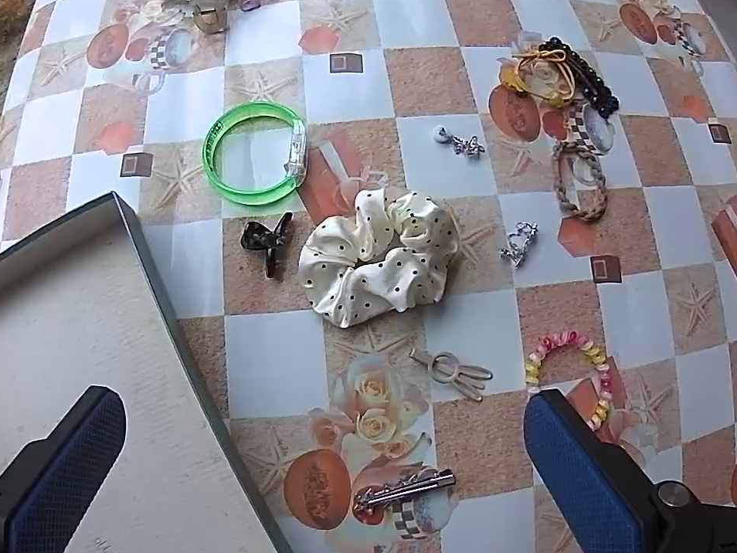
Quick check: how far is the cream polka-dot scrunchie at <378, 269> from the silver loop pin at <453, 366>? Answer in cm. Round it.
8
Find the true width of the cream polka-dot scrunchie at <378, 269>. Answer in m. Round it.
0.11
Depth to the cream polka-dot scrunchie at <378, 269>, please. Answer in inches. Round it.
11
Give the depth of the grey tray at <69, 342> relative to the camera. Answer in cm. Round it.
29
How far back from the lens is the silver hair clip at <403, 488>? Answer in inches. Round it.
10
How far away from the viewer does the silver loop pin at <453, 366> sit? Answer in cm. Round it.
29
